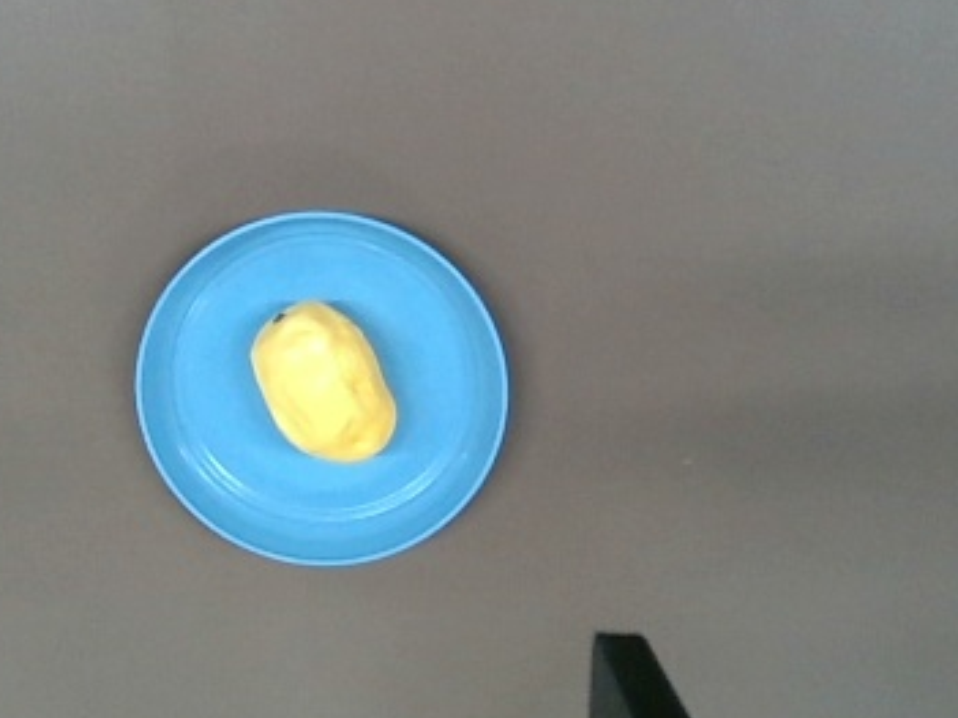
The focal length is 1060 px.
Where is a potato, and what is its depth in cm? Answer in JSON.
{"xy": [323, 380], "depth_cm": 52.9}
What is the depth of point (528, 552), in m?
0.591
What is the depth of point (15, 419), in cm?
59.4
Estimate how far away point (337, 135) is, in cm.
55.1
